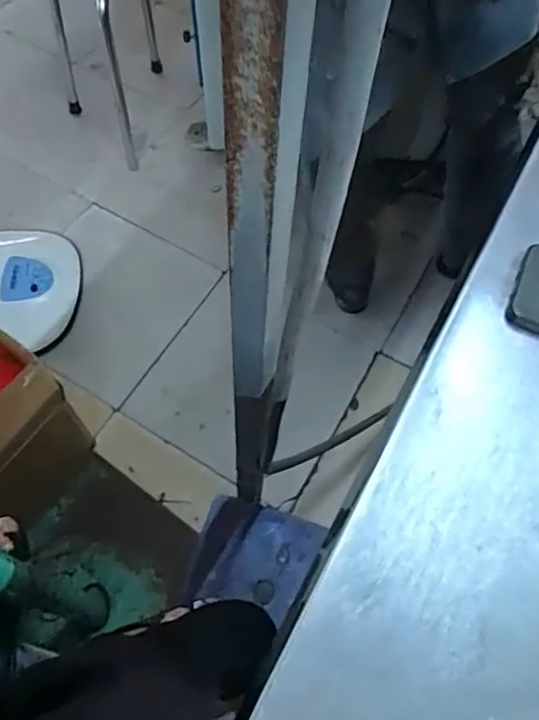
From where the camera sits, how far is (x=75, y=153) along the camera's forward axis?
5.170ft

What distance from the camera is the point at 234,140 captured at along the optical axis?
273mm

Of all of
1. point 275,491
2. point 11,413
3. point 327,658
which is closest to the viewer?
point 327,658

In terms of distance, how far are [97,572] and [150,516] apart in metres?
0.129

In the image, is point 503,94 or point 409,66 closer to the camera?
point 409,66

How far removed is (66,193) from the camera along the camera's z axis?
1.512 metres

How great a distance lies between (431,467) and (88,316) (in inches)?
41.30

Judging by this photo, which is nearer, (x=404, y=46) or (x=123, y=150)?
(x=404, y=46)

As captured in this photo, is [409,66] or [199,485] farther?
[199,485]

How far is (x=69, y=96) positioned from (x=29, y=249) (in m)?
0.602

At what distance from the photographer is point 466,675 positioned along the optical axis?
352 mm

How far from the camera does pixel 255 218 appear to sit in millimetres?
325

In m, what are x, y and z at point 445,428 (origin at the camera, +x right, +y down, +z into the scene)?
(0.119, 0.043, 0.410)

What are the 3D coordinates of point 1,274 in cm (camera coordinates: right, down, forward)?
(-59.3, -19.6, 129.5)

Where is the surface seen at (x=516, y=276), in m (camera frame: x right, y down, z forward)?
(0.195, -0.069, 0.461)

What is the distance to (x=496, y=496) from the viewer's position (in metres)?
0.392

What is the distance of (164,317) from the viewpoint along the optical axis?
1327 mm

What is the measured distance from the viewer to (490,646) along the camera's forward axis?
1.175 ft

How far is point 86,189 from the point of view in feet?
4.979

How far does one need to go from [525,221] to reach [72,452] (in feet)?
3.112

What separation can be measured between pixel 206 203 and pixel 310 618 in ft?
4.132

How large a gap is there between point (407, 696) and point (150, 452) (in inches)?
36.40

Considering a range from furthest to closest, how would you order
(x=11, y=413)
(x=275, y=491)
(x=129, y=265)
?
(x=129, y=265) → (x=275, y=491) → (x=11, y=413)
